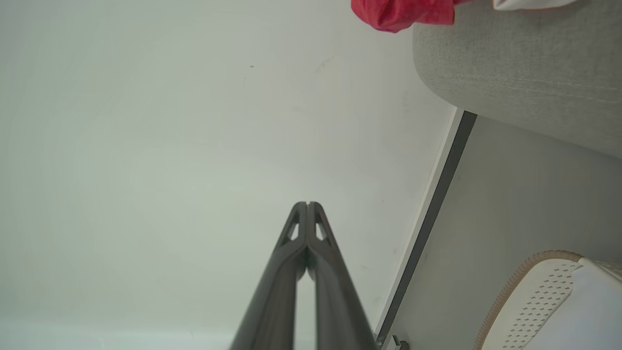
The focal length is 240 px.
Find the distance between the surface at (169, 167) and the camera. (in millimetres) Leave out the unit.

642

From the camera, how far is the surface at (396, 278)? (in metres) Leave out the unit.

0.86

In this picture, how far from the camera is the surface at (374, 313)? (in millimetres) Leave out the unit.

953

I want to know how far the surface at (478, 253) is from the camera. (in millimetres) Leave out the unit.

596

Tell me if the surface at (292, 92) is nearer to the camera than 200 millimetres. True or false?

False

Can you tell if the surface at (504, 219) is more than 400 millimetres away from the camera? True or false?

True

